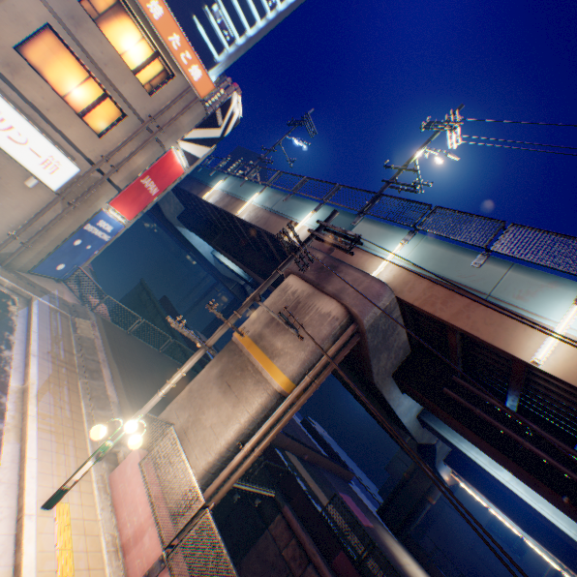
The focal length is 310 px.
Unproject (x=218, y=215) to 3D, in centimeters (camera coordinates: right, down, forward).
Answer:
(-501, -524, 2195)

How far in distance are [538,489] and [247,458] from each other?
8.80 meters

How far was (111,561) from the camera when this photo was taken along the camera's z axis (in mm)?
6559

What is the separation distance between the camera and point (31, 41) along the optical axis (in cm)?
1156

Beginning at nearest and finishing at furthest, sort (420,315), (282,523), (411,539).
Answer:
(420,315)
(282,523)
(411,539)

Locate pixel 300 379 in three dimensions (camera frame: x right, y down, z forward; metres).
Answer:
(0.37, 2.78, 9.62)

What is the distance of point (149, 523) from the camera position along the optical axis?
702 cm

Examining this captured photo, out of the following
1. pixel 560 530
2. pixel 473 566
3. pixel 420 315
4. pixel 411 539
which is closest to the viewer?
pixel 420 315

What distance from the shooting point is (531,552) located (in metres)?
33.1

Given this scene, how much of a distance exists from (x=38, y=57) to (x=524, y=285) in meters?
18.8

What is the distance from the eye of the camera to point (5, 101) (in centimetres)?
1126

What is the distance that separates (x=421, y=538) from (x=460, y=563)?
13.5 ft

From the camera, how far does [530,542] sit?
929 inches

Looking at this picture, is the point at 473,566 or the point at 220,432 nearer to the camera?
the point at 220,432

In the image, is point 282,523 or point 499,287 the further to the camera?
point 282,523

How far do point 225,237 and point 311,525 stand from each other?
18.7 meters

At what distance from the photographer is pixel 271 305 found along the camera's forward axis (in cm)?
1132

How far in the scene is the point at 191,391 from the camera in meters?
10.8

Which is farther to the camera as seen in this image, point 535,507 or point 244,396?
point 535,507

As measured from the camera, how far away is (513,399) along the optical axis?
917 centimetres

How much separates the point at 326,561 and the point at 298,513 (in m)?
2.17

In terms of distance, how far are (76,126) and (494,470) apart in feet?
75.2

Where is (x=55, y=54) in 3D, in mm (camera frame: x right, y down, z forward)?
(-9291, -9342, 12072)
